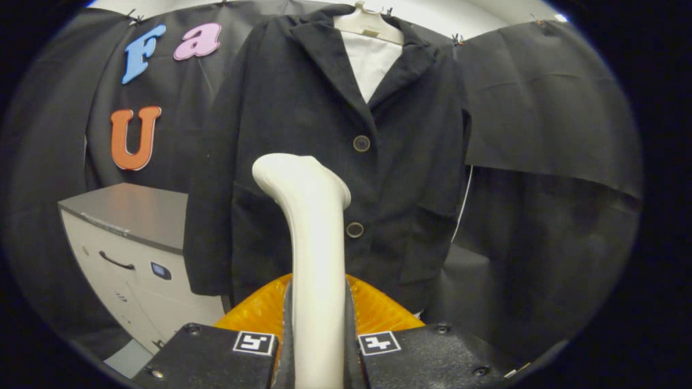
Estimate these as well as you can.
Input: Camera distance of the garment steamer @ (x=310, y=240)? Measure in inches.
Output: 4.6 inches.
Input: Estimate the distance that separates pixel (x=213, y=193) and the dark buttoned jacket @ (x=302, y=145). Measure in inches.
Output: 5.3 inches.
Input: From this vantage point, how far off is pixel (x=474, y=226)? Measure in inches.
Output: 32.7 inches.
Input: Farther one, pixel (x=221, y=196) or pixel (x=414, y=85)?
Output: Pixel (x=414, y=85).
